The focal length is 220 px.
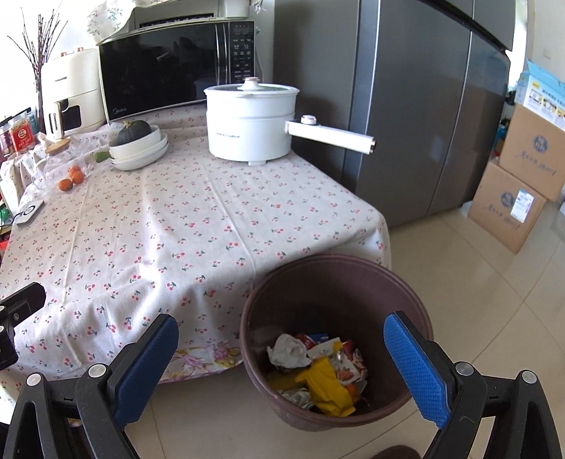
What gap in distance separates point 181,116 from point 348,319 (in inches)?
28.62

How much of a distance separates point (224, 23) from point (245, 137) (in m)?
0.385

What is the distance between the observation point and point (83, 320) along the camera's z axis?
0.250 metres

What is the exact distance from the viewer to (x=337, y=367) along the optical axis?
1.413ft

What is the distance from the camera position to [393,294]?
372 mm

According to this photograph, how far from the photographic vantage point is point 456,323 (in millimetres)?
575

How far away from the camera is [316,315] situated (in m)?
0.477

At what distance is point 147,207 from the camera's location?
0.434m

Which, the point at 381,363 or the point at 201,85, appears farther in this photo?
the point at 201,85

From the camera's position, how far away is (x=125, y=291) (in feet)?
0.946

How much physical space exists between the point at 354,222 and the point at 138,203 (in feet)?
1.384

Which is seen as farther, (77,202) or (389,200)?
(389,200)

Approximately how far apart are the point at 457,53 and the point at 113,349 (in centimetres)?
113.3

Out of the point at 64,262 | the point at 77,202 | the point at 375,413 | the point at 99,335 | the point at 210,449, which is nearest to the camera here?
the point at 375,413

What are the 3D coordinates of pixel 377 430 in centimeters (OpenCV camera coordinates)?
(20.4, 41.6, 39.8)

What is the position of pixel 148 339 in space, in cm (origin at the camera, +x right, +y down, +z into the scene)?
(-5.1, 3.9, 8.1)

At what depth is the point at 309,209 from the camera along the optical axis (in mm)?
449
